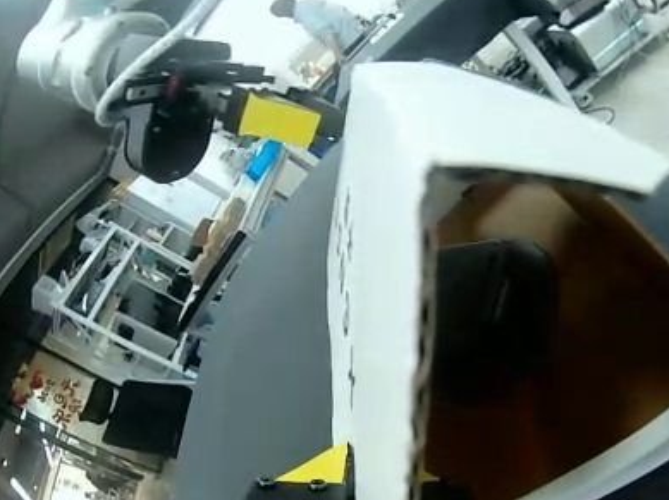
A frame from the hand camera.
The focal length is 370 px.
Operator: what is distance of the point at (79, 382) to the camera
(in centimeters) Digits only.
Robot: 242.7
Operator: Quick one: depth of the point at (251, 323)? (in centimeters) Digits only.
Robot: 51.6
Operator: Is the point at (122, 341) nearer to the point the photo was taken from than the point at (630, 325)? Yes or no?
Robot: no
